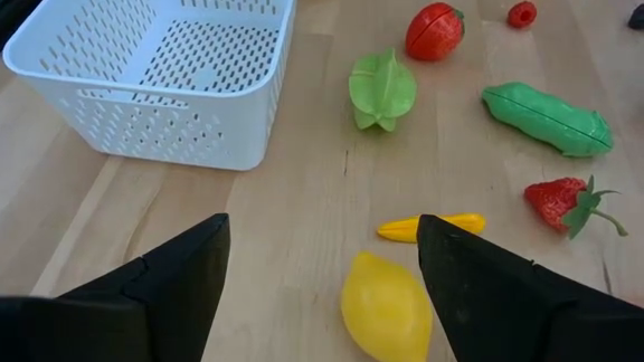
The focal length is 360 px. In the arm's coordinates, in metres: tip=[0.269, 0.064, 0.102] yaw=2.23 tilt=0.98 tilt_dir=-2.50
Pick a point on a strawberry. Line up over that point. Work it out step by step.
Strawberry: at (562, 198)
Where the gripper would land: (305, 318)
Offset right in the image ≈ 0.160 m
Offset up in the image ≈ 0.064 m
Image right, in the arm's axes = (cos(yaw), sin(yaw)) = (cos(2.23), sin(2.23)) = (-0.612, 0.790)
Image up, in the arm's axes = (-sin(yaw), cos(yaw)) = (-0.790, -0.612)
Move = offset right × image right + offset up × image up = 0.160 × (-0.612, 0.790) + 0.064 × (-0.790, -0.612) = (-0.148, 0.087) m
Target = tip + move = (0.269, 0.064) + (-0.148, 0.087) = (0.121, 0.151) m
Distance to move = √((-0.148)² + 0.087²) = 0.172 m
Lined up already (within 0.02 m)? 0.172 ≥ 0.02, so no
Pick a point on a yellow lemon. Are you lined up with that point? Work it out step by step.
Yellow lemon: at (387, 313)
Where the gripper would land: (305, 318)
Offset right in the image ≈ 0.038 m
Offset up in the image ≈ -0.005 m
Image right, in the arm's axes = (cos(yaw), sin(yaw)) = (cos(2.23), sin(2.23)) = (-0.612, 0.790)
Image up, in the arm's axes = (-sin(yaw), cos(yaw)) = (-0.790, -0.612)
Move = offset right × image right + offset up × image up = 0.038 × (-0.612, 0.790) + (-0.005) × (-0.790, -0.612) = (-0.019, 0.033) m
Target = tip + move = (0.269, 0.064) + (-0.019, 0.033) = (0.250, 0.097) m
Distance to move = √((-0.019)² + 0.033²) = 0.038 m
Lined up (within 0.02 m)? 0.038 ≥ 0.02, so no
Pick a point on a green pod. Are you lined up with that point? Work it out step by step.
Green pod: at (570, 127)
Where the gripper would land: (305, 318)
Offset right in the image ≈ 0.189 m
Offset up in the image ≈ 0.120 m
Image right, in the arm's axes = (cos(yaw), sin(yaw)) = (cos(2.23), sin(2.23)) = (-0.612, 0.790)
Image up, in the arm's axes = (-sin(yaw), cos(yaw)) = (-0.790, -0.612)
Move = offset right × image right + offset up × image up = 0.189 × (-0.612, 0.790) + 0.120 × (-0.790, -0.612) = (-0.210, 0.076) m
Target = tip + move = (0.269, 0.064) + (-0.210, 0.076) = (0.059, 0.140) m
Distance to move = √((-0.210)² + 0.076²) = 0.223 m
Lined up (within 0.02 m)? 0.223 ≥ 0.02, so no
